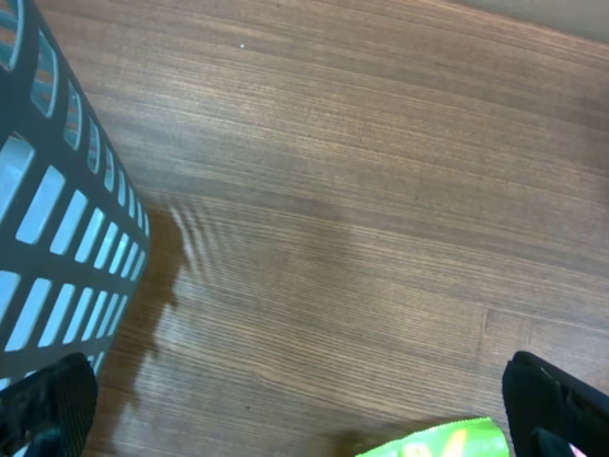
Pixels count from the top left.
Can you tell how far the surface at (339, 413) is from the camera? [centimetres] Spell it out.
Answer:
Thirty centimetres.
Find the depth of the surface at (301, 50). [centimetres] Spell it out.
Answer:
Thirty-eight centimetres.
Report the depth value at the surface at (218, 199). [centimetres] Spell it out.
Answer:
Thirty-four centimetres.
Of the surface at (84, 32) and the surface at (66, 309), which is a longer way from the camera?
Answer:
The surface at (84, 32).
